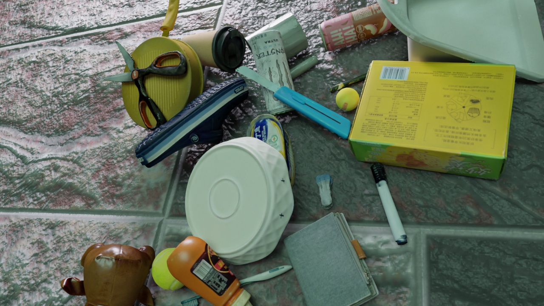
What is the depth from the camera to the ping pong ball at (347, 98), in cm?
67.7
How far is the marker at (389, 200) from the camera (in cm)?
58.0
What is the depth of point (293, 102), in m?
0.657
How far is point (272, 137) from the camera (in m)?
0.649
